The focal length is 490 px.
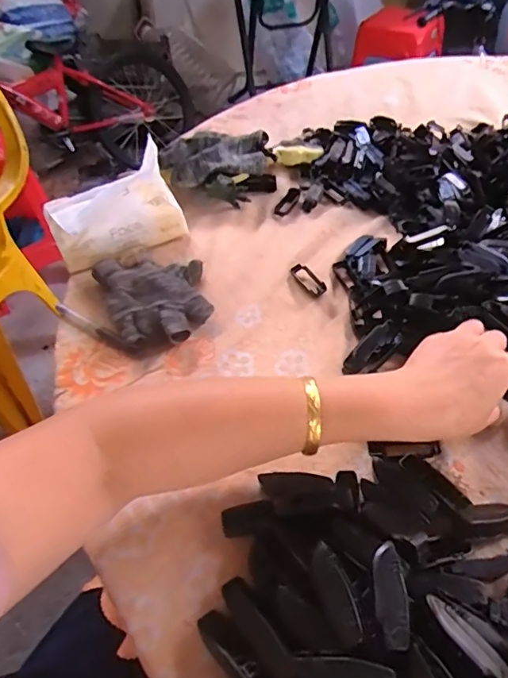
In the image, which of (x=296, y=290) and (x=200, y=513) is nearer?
(x=200, y=513)

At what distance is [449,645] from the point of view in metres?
0.27

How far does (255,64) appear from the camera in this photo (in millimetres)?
2538

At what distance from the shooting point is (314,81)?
89.5cm

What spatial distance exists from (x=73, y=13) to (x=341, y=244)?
2.18 metres

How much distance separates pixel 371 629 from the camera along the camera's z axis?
275 mm

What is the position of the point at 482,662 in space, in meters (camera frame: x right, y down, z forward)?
(0.126, 0.177, 0.262)

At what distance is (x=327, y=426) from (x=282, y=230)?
31.6cm

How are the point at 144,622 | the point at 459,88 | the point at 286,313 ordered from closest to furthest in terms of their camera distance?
the point at 144,622
the point at 286,313
the point at 459,88

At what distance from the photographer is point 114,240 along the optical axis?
1.765 ft

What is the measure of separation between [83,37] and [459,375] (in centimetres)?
229.1

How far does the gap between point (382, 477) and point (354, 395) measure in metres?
0.08

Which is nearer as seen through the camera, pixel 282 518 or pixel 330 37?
pixel 282 518

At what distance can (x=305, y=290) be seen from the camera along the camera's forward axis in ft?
1.65

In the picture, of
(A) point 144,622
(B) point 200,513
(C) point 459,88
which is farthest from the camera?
(C) point 459,88

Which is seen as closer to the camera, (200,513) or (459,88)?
(200,513)

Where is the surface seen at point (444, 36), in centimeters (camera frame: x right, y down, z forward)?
(74.1, -117.0, 185.8)

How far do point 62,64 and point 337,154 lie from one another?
1463 millimetres

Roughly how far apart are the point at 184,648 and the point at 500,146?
58.4cm

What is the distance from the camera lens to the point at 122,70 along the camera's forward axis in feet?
6.50

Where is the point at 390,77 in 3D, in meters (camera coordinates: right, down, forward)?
(0.245, -0.467, 0.863)

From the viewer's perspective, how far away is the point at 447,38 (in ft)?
6.14

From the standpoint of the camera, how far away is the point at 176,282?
0.49 meters
